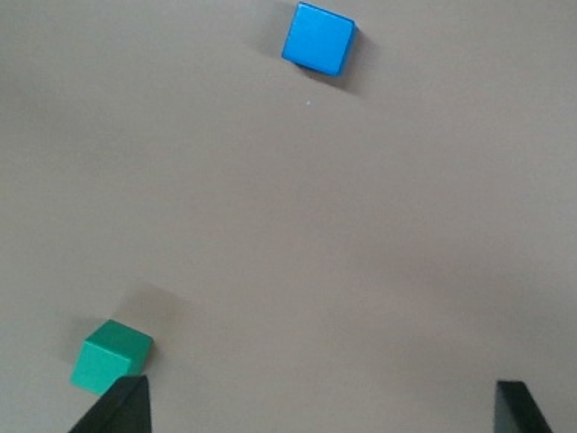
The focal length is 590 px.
Estimate the blue block at pixel column 321, row 35's real width, not how big it looks in the image.
A) 53 mm
B) 81 mm
A
Length of the straight line joining the blue block at pixel column 321, row 35 and the cube at pixel column 115, row 348?
A) 570 mm
B) 341 mm
B
